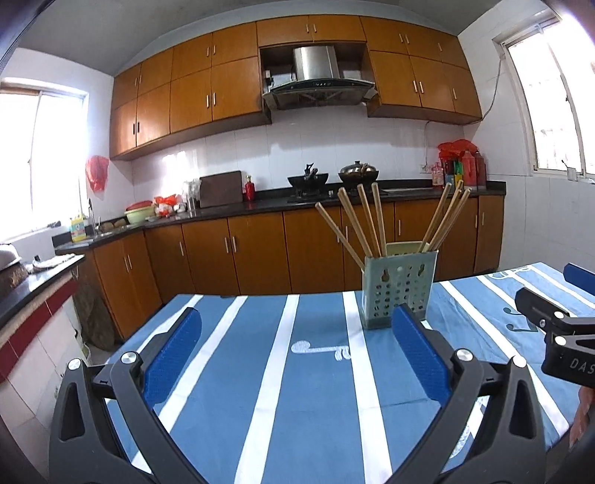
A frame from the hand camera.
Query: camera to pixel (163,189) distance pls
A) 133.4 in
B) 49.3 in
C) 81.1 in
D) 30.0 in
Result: C
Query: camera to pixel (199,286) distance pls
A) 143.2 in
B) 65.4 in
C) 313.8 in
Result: B
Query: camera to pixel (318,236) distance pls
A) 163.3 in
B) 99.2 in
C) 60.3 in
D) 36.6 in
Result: C
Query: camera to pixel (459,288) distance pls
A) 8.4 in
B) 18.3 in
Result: B
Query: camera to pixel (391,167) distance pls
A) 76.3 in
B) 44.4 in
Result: A
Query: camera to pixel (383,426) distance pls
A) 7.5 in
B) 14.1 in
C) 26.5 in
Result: A
